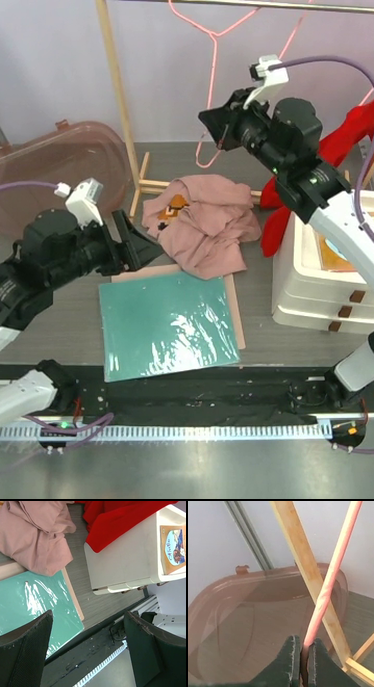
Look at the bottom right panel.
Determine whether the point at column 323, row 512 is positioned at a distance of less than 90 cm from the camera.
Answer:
Yes
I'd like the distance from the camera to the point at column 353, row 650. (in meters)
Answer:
Its depth is about 0.624 m.
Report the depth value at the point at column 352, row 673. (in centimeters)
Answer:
Maybe 57.9 cm.
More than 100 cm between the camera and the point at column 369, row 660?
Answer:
No
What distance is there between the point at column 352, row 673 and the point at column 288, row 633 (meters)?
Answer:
Roughly 0.206 m.
